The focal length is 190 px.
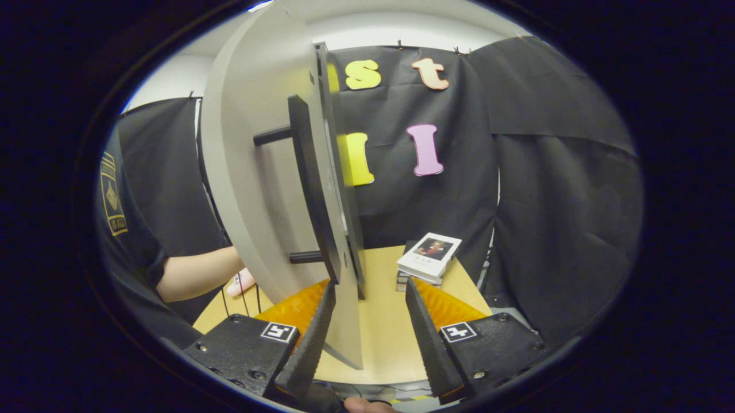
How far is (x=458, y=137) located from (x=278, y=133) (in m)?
0.874

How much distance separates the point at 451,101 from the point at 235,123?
0.937m

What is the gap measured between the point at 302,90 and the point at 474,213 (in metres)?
0.928

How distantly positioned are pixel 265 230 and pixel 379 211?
2.421ft

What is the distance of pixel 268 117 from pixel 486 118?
40.24 inches

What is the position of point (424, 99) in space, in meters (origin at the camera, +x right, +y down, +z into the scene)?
(0.257, -0.590, 0.682)

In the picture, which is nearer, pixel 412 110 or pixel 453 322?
pixel 453 322

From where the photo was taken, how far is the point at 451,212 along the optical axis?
0.833 m

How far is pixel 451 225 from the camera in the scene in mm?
853

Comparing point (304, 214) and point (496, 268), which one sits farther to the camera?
point (496, 268)

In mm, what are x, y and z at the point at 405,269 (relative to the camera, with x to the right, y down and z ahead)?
(109, 193, 508)

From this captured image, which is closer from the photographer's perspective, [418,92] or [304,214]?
[304,214]

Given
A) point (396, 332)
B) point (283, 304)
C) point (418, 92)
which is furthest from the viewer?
point (418, 92)

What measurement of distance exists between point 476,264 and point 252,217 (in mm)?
1173

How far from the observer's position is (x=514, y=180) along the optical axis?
68.2cm

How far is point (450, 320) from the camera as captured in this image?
0.244 feet

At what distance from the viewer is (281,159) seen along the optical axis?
127mm

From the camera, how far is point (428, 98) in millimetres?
680

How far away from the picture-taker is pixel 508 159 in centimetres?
68.7

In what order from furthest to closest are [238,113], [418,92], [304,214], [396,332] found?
[418,92], [396,332], [304,214], [238,113]

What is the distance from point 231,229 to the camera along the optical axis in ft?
0.246

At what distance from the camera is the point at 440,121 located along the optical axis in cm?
70.7

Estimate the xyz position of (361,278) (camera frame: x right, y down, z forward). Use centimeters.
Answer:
(-1.9, 20.5, 46.5)
